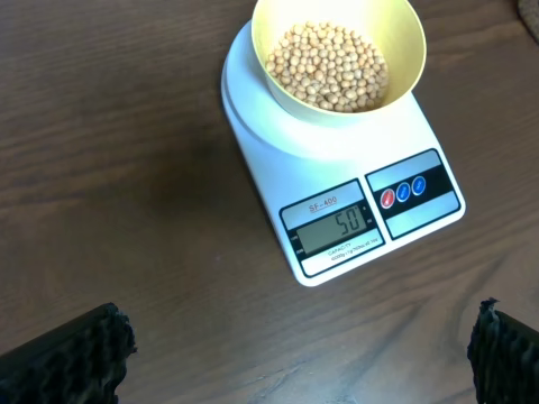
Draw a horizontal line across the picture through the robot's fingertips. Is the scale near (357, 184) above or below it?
In the picture, the scale near (357, 184) is above the robot's fingertips.
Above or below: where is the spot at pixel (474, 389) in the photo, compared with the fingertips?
In the photo, the spot at pixel (474, 389) is below the fingertips.
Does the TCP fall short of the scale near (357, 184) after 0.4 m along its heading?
no
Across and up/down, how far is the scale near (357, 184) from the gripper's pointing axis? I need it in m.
Move the gripper 0.041 m right and 0.039 m down.
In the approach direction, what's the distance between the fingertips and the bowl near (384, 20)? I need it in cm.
About 23.5 cm.
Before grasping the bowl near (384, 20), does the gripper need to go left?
no
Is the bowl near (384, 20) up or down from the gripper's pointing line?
In the tool frame, pointing straight at the bowl near (384, 20) requires the gripper to move up.
